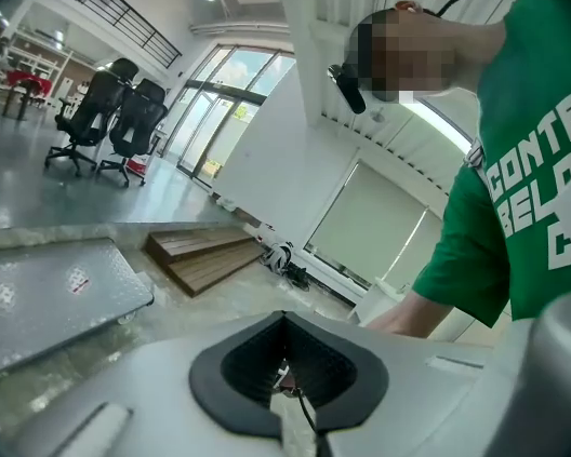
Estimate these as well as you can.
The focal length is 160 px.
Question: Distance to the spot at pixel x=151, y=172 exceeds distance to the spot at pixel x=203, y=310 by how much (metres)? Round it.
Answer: 1.3 m

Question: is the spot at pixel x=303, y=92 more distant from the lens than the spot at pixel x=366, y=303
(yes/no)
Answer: no

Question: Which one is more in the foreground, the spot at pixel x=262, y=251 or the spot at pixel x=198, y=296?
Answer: the spot at pixel x=198, y=296

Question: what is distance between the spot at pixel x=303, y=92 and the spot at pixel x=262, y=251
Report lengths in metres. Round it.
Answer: 2.7 m

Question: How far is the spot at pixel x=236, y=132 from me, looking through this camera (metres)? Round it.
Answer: 3.7 m

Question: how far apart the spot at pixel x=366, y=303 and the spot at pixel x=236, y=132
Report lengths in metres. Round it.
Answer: 4.6 m

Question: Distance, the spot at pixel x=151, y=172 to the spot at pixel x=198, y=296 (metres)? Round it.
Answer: 2.6 m

